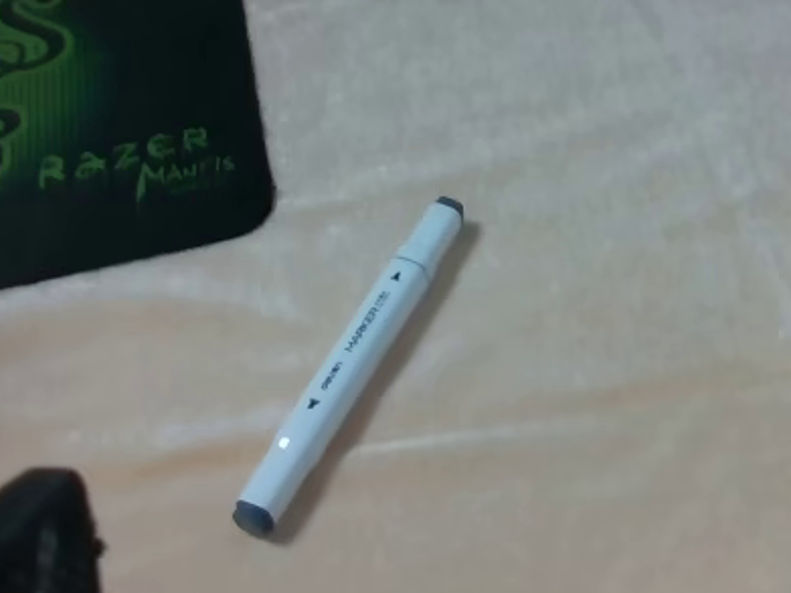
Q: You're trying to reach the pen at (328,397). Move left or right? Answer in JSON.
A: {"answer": "left"}
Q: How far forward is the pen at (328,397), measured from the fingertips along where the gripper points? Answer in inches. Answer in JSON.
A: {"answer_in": 10.4}
